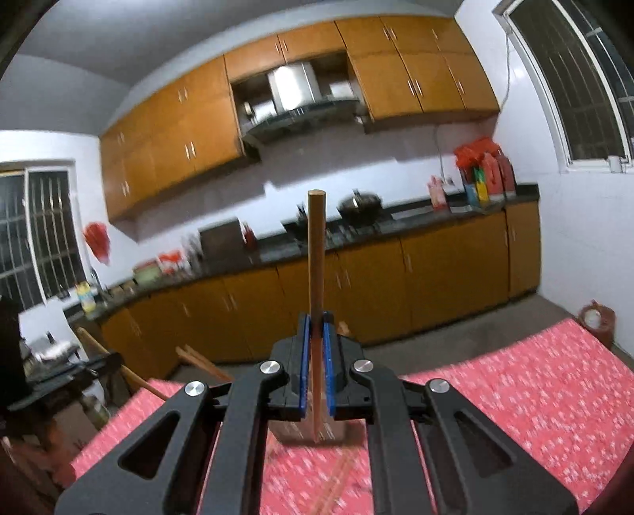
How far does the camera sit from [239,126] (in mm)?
1521

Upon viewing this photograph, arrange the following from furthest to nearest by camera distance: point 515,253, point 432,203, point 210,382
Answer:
point 432,203, point 210,382, point 515,253

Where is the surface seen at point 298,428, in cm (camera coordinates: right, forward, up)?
(-2.9, 32.2, -27.4)

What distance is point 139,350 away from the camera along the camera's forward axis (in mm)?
1360

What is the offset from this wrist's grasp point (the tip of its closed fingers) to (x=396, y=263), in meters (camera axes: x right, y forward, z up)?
(0.470, 1.271, 0.002)

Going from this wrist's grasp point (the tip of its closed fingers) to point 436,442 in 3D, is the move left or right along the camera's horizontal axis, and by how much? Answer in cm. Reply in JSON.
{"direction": "right", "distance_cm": 3.0}

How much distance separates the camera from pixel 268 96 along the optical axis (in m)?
1.746

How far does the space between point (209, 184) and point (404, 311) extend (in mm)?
1898

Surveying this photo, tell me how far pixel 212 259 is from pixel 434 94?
7.363ft

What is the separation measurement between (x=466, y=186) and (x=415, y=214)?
531mm

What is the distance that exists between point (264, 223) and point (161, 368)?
1508mm

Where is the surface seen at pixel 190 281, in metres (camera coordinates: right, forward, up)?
(-0.889, 1.558, -0.167)

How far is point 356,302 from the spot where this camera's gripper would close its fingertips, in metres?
1.389

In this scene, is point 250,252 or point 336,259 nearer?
point 336,259

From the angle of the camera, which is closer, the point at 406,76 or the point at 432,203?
the point at 406,76

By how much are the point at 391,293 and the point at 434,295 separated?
0.294 metres

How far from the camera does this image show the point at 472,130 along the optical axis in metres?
1.644

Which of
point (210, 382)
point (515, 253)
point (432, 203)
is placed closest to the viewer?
point (515, 253)

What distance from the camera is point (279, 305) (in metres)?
1.524

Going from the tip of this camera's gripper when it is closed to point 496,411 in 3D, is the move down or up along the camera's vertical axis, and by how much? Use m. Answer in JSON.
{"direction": "down", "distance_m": 0.225}

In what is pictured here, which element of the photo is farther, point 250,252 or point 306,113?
point 250,252

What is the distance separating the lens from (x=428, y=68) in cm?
125.5

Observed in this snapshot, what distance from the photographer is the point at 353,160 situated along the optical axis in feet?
6.010

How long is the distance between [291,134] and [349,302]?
1327mm

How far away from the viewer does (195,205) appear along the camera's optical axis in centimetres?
203.9

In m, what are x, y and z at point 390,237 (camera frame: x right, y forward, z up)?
(0.425, 1.372, 0.115)

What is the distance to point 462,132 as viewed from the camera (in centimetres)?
166.4
